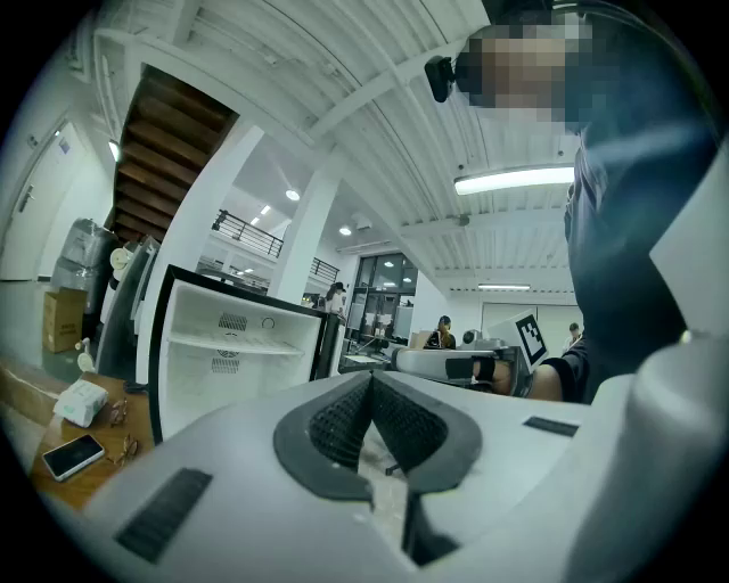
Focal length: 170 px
The estimated depth of point x=384, y=150 from the camera is 1.49 m.
Checking point x=320, y=177 against point x=377, y=402, the farther from the camera turns out to be point x=320, y=177.
In camera coordinates, point x=234, y=359 has a depth of 0.47 m.
The real-world distance between point x=320, y=177 and point x=377, y=402 is approximately 1.80 m.
